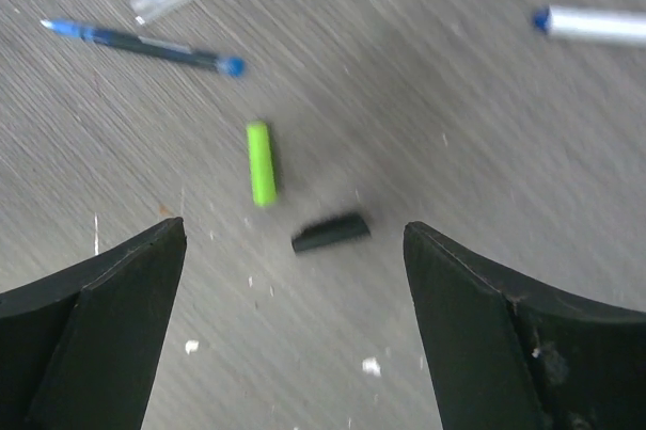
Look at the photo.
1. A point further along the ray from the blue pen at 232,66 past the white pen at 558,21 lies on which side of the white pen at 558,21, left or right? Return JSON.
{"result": "right"}
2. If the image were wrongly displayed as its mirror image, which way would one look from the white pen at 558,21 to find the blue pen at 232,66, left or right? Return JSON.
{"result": "right"}
